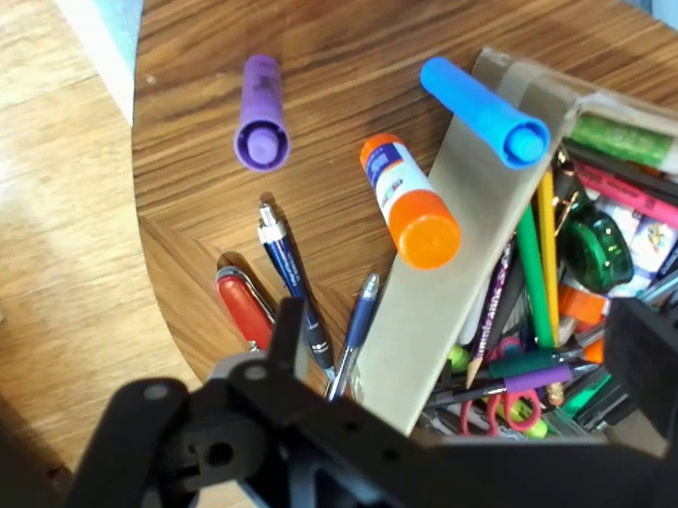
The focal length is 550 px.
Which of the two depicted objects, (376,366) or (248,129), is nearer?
(248,129)

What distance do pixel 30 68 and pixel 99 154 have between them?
21.3 centimetres

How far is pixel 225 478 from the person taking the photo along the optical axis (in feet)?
0.38

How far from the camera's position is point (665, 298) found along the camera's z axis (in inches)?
12.11

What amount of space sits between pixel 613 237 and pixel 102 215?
4.212 ft

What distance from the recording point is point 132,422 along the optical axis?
0.10 m

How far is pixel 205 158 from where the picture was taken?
0.30 m

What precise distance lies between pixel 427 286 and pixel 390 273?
2.41 inches

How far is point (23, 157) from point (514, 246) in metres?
1.26

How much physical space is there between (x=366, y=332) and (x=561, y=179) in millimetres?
156

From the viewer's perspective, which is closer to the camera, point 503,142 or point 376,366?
point 503,142

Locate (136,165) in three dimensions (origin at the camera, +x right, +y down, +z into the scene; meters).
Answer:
(-0.109, -0.048, 0.302)

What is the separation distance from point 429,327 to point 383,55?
141 mm

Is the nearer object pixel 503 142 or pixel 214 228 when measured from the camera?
pixel 503 142

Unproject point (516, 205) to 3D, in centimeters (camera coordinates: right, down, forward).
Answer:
(7.1, -2.0, 22.1)

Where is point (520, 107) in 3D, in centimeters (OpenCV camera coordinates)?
(7.8, -6.3, 23.4)

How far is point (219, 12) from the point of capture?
0.876 feet

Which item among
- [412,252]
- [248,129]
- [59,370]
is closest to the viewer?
[248,129]

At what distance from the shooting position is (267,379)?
113 mm

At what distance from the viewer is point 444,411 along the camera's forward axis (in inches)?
13.68

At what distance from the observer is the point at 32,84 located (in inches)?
46.41

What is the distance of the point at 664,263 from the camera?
29.5 centimetres

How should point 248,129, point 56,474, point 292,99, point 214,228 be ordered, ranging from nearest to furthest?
point 248,129 → point 292,99 → point 214,228 → point 56,474
